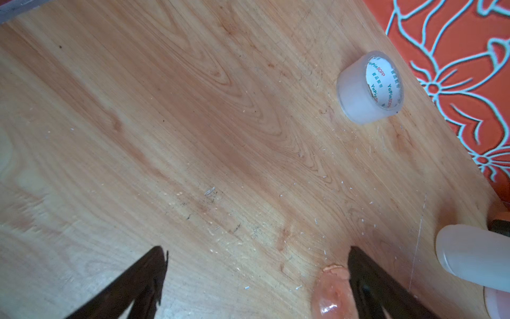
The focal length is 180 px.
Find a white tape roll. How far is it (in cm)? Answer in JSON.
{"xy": [374, 106], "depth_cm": 25.1}
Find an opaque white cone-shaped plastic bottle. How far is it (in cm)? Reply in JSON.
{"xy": [468, 260], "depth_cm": 28.4}
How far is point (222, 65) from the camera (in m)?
0.219
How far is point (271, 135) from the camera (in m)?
0.229
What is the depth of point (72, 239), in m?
0.147
